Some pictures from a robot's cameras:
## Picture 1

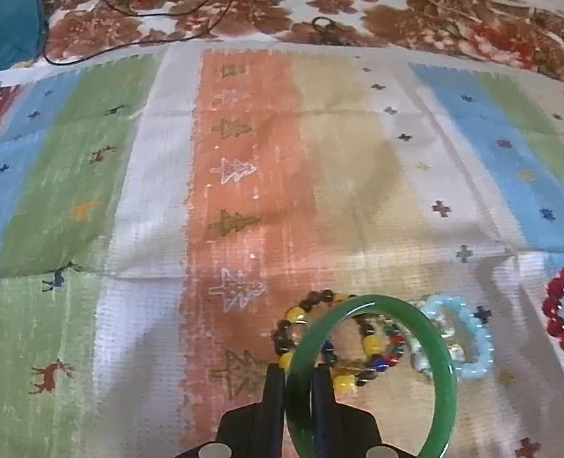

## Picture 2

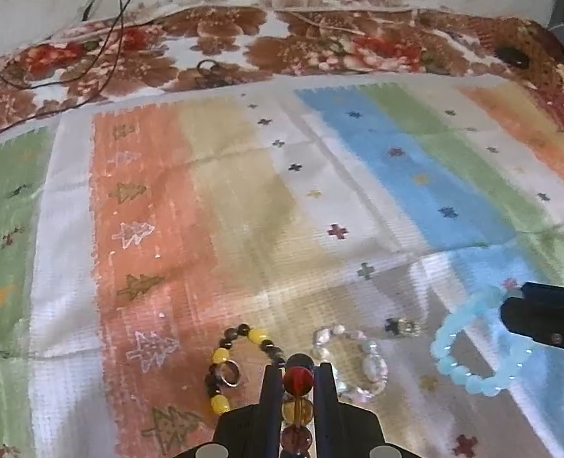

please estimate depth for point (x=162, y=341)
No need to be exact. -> About 299 mm
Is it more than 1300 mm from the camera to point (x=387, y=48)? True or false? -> False
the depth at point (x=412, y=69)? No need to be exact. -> About 769 mm
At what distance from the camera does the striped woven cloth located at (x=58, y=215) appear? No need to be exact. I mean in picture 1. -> About 339 mm
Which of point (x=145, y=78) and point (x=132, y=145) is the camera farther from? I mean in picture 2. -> Point (x=145, y=78)
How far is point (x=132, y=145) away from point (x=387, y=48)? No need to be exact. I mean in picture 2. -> About 580 mm
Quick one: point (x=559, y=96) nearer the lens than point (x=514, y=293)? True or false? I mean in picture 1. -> False
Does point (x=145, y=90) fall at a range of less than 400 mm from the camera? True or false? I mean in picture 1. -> False
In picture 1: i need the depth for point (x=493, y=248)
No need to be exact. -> About 332 mm
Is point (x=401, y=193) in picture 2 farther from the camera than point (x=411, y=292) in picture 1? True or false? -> True
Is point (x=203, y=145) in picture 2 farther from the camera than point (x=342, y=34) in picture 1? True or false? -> False
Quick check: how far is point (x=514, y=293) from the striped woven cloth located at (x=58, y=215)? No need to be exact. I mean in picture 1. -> About 412 mm
